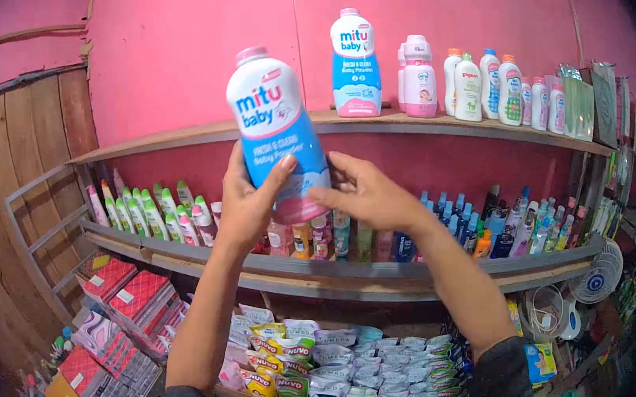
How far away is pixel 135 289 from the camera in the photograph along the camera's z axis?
2.275ft

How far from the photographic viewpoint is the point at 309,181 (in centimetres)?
28.0

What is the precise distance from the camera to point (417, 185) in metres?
0.66

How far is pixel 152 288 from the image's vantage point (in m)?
0.72

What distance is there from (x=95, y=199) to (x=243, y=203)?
1.07 m

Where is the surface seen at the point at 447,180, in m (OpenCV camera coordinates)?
(0.381, -0.051, 0.632)

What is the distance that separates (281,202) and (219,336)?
0.20 m

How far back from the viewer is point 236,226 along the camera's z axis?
24.1cm

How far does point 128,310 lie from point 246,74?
35.54 inches

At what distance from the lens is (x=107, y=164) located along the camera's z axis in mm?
826

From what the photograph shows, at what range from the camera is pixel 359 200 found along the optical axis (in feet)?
0.84

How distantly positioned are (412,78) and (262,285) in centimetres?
56.0

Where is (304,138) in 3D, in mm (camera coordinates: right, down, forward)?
(-15, -68, 266)

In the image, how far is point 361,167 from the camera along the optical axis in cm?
27.8

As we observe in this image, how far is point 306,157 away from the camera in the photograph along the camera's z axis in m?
0.27

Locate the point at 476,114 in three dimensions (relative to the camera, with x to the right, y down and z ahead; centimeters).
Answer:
(31.8, -16.4, 37.9)
